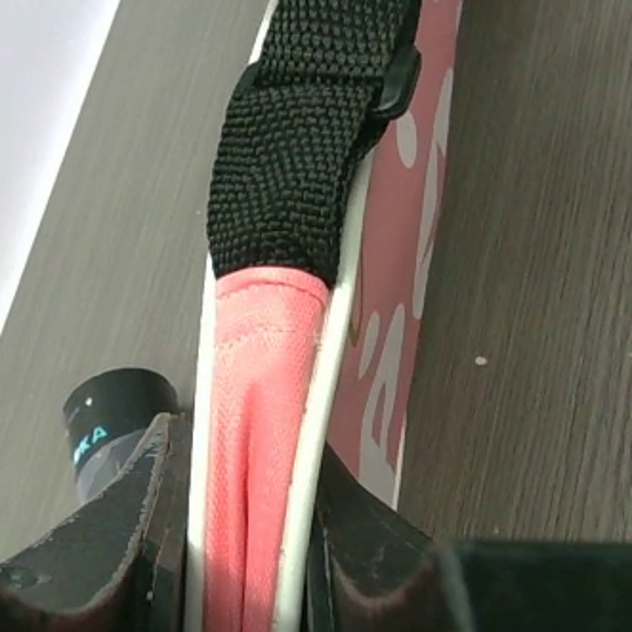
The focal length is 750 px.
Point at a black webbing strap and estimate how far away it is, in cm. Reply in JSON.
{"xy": [335, 73], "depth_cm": 10.2}
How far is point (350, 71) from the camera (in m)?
0.101
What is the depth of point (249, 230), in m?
0.099
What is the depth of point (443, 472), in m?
0.305
